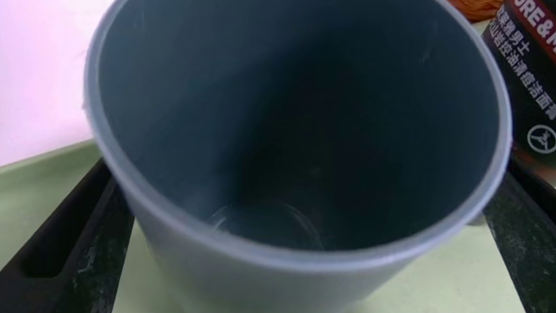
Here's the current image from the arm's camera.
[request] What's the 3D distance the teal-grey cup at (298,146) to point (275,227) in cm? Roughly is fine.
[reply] about 4 centimeters
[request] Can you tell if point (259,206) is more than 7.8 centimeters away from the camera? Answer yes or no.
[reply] yes
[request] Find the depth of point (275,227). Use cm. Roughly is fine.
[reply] about 16 centimeters
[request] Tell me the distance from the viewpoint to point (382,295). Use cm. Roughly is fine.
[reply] about 16 centimeters
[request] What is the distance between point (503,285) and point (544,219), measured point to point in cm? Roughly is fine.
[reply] about 10 centimeters
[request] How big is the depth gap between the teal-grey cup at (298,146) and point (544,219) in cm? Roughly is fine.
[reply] about 5 centimeters
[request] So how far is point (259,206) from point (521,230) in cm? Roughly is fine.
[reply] about 9 centimeters
